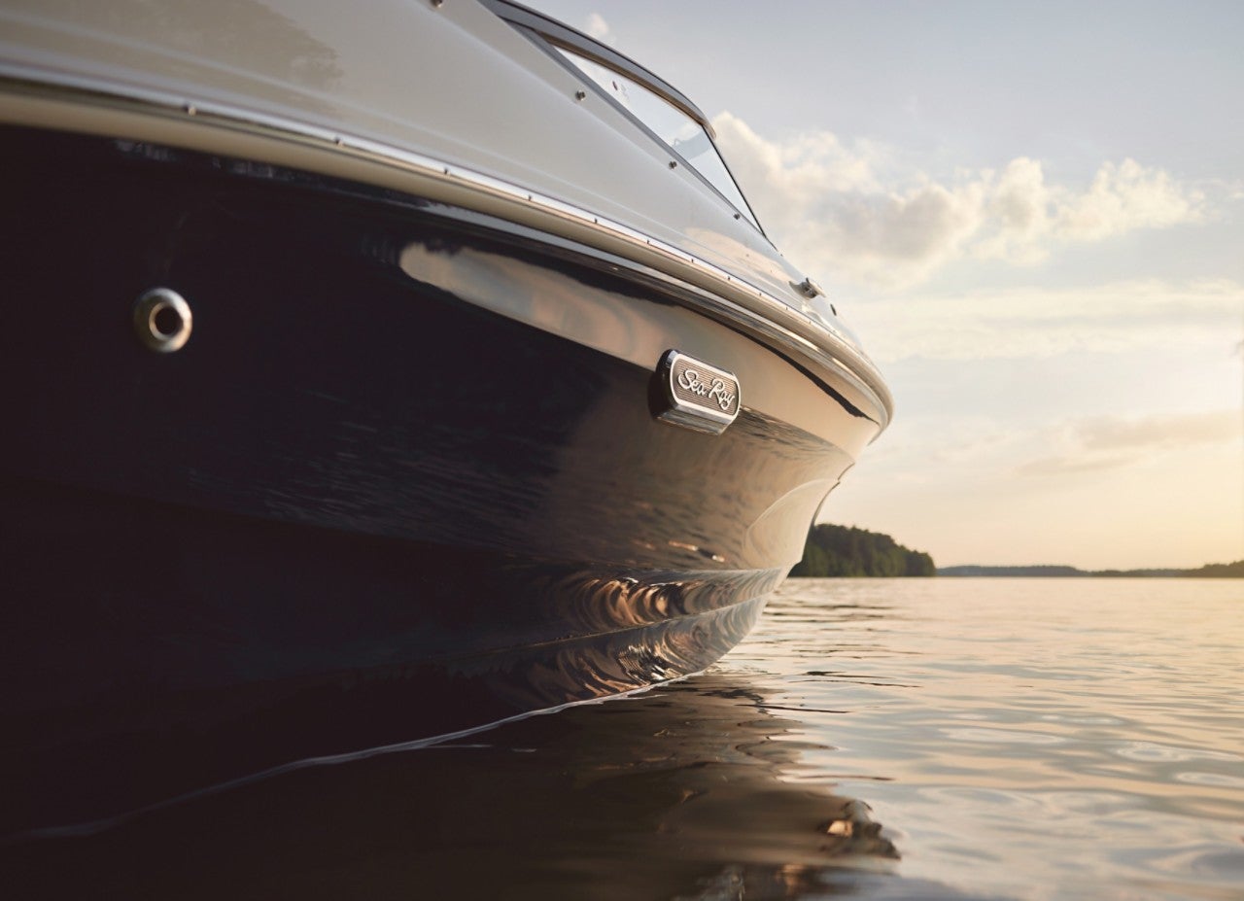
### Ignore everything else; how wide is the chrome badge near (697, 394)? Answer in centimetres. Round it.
I'd say 17 centimetres.

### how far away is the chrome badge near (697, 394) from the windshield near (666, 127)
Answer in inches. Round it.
Close to 36 inches.

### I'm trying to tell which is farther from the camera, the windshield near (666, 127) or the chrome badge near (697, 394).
The windshield, it's more distant.

